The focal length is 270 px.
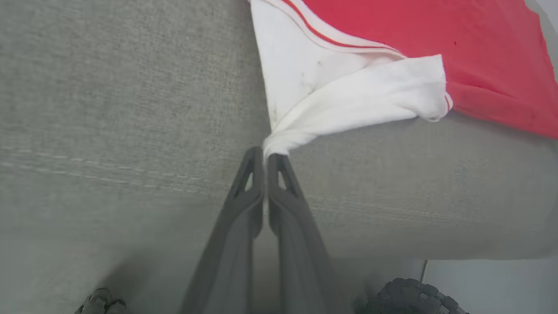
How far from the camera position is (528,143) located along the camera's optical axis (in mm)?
288

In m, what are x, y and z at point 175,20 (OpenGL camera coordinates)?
(-0.053, 0.070, -0.132)

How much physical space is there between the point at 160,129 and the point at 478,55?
0.914ft

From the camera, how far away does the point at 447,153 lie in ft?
0.749

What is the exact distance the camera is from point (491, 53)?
250 millimetres

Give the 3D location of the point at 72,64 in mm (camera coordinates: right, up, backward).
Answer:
(-92, 41, -114)

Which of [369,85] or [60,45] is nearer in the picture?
[60,45]

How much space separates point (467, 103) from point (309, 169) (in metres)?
0.160

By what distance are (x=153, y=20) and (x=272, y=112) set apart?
0.074 meters

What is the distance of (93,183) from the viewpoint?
0.125 m

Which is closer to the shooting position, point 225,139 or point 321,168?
point 225,139

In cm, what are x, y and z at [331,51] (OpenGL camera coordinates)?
(3.3, 6.5, -16.1)

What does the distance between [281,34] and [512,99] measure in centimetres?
24.1

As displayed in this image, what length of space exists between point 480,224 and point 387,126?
0.152 m

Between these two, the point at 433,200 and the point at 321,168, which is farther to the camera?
the point at 433,200

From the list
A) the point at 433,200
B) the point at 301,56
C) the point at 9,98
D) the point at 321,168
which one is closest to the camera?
the point at 9,98

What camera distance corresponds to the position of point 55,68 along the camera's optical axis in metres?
0.112

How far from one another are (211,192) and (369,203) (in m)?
0.113

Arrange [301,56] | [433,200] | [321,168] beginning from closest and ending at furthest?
[301,56] → [321,168] → [433,200]

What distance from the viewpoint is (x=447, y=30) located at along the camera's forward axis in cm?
22.2

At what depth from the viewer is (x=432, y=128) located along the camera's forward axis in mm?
219

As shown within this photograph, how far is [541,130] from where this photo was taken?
0.889 feet

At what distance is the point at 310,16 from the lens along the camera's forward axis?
0.512 feet
